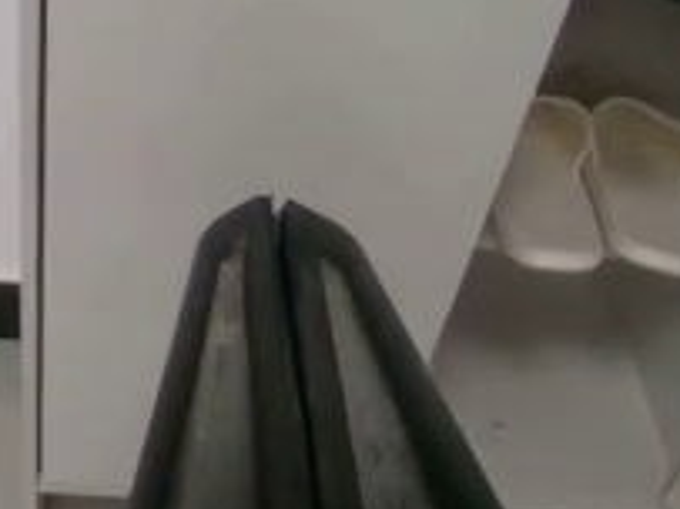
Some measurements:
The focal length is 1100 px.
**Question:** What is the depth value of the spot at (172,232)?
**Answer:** 62.2cm

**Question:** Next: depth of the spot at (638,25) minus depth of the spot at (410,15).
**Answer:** 38.2cm

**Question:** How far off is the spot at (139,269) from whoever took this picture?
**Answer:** 64.0cm

